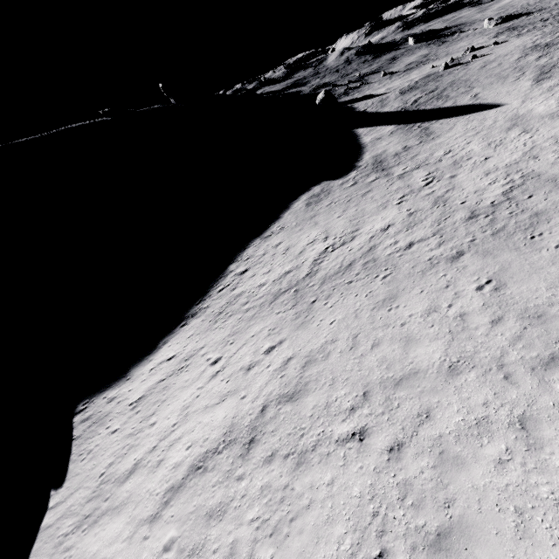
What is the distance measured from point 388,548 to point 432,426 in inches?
125

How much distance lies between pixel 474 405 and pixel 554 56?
151 feet

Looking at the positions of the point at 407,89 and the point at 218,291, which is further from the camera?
the point at 407,89

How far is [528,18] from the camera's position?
7225 cm

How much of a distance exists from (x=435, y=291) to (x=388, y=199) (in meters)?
12.1

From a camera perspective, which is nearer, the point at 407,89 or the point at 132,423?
the point at 132,423

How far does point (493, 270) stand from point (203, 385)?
14.3 metres

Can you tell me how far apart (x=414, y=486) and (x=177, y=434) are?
9652 millimetres

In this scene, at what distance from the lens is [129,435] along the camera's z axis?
44.9 feet

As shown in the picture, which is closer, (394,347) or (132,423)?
(394,347)

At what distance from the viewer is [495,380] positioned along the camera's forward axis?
8297 mm

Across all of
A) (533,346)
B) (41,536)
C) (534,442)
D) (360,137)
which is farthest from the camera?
(360,137)

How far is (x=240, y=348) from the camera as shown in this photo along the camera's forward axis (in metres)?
15.4

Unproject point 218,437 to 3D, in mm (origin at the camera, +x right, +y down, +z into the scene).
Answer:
(-2442, 6341, 11242)

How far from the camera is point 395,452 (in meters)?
7.93

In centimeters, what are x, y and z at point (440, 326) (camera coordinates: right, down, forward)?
(614, 178, 1065)

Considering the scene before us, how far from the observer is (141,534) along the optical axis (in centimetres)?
940

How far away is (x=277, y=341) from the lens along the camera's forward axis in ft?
47.2

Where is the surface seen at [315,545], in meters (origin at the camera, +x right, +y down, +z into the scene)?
(0.92, 6.72, 7.06)

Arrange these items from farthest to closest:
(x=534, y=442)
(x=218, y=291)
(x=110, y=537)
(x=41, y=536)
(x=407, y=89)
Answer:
1. (x=407, y=89)
2. (x=218, y=291)
3. (x=41, y=536)
4. (x=110, y=537)
5. (x=534, y=442)

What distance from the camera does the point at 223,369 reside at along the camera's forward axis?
14617 millimetres

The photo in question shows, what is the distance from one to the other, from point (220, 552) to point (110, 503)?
600 cm

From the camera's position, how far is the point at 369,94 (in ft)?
189
